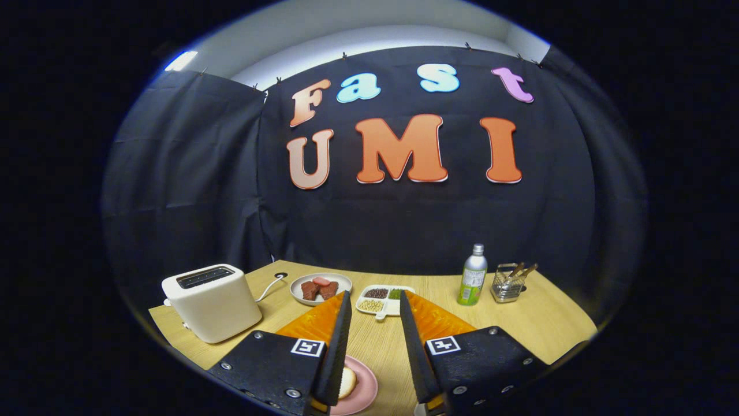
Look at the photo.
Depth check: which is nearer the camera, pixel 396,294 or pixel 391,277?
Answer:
Pixel 396,294
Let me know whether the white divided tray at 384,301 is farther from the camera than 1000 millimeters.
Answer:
No
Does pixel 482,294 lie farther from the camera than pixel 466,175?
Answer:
No
